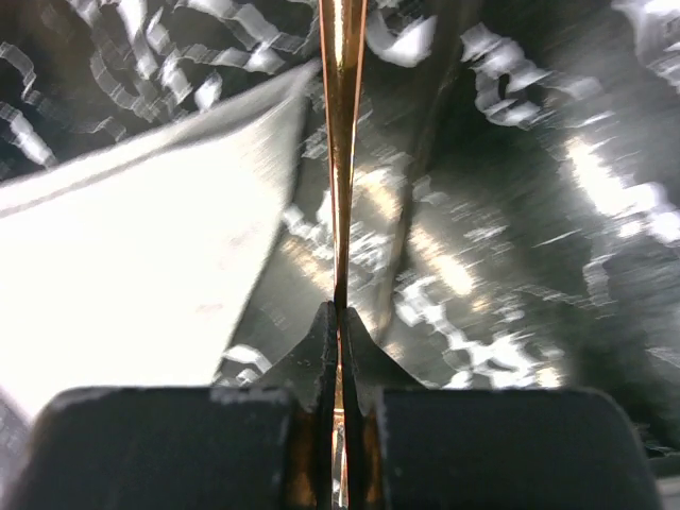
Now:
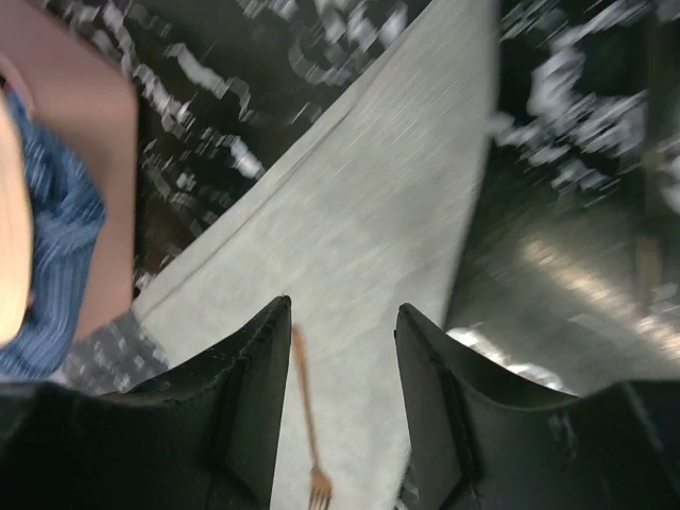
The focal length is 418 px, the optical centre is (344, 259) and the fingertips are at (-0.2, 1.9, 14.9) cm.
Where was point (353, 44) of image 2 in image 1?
[166, 89]
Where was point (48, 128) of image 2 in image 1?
out of view
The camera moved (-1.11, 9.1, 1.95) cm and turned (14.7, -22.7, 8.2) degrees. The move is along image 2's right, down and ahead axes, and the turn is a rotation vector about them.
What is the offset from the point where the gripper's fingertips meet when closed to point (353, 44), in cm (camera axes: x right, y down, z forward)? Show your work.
Match in image 1: (166, 89)
Lens distortion: small
Corrected for the turn = (166, 89) rotated by (-14.7, 22.7, -8.2) degrees = (335, 226)
Disparity in y = 226 - 44 = 182 px
Pixels from centre = 226 - 259 = -33 px
Depth = (focal length · move down - pixels from centre · move ahead) / disparity = (418 · 9.1 - (-33) · 1.95) / 182 = (3803.8 - (-64.35)) / 182 = 3868.15 / 182 = 21.3 cm
Right of the camera = (x - centre x) · depth / focal length = (353 - 344) · 21.3 / 418 = 0.5 cm
Down from the camera = (y - centre y) · depth / focal length = (44 - 259) · 21.3 / 418 = -11.0 cm
From the fingertips = (right, down, depth) - fingertips = (0.5, -11.0, 21.3) - (-0.2, 1.9, 14.9) = (0.7, -12.9, 6.4) cm
Between the fingers? no
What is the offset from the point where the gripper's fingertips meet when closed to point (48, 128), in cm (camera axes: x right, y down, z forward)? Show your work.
Match in image 1: out of view, so can't triangulate
Estimated depth ≈ 28.1 cm
Right of the camera ≈ -20.2 cm
Down from the camera ≈ -9.0 cm
From the fingertips = (right, down, depth) - fingertips = (-20.2, -9.0, 28.1) - (-0.2, 1.9, 14.9) = (-20.0, -10.9, 13.2) cm
Between the fingers? no
